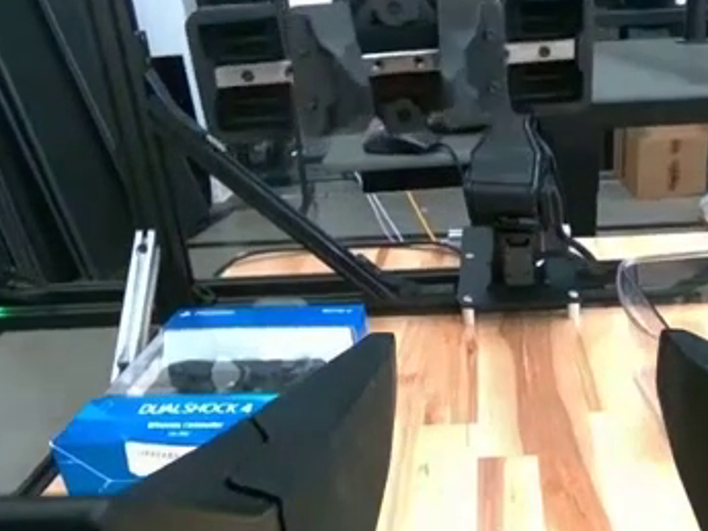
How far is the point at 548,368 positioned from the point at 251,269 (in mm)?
390

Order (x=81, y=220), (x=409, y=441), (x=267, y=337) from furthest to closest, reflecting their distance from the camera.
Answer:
(x=81, y=220) > (x=267, y=337) > (x=409, y=441)

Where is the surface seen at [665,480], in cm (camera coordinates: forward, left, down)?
(42.9, -21.2, 14.8)

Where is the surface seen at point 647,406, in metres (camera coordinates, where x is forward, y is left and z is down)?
(0.499, -0.232, 0.113)

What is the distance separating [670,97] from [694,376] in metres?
0.961

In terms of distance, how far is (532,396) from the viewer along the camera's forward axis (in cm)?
53.4

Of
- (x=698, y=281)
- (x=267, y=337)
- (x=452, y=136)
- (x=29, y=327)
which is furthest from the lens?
(x=452, y=136)

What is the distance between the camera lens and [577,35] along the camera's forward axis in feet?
0.910

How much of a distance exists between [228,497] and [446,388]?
1.702ft

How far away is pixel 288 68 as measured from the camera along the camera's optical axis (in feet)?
0.982

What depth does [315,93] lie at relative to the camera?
304 millimetres

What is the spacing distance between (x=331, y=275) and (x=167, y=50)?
302.3cm

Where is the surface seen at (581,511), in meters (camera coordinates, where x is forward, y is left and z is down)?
(0.420, -0.148, 0.161)

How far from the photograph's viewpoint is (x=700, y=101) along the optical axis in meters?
0.908

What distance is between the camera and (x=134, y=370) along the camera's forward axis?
0.566 metres

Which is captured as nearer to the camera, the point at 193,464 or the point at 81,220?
the point at 193,464

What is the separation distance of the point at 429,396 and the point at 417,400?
0.011 meters

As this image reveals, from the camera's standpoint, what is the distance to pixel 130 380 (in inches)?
21.93

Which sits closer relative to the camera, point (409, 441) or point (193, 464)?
point (193, 464)

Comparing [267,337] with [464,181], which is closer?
[267,337]

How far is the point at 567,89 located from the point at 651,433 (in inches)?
12.10

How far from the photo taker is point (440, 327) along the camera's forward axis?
657 mm

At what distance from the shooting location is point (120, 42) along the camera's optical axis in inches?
24.48
